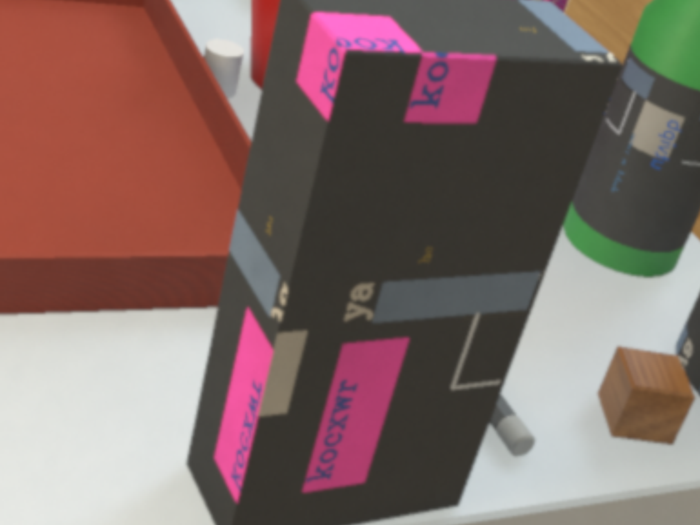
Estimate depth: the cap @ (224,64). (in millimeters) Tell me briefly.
Depth: 645 millimetres.
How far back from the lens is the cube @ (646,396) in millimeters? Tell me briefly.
It's about 475 millimetres away.
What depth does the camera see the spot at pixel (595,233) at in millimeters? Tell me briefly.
About 598 millimetres.
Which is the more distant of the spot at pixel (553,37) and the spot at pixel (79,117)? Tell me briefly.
The spot at pixel (79,117) is further away.
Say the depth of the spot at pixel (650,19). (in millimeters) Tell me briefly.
It's about 555 millimetres away.
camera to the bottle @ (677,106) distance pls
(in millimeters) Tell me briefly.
About 552 millimetres.
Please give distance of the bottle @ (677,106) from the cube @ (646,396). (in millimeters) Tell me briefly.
About 149 millimetres apart.
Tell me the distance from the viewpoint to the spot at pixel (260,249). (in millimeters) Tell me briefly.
Somewhere near 356 millimetres.
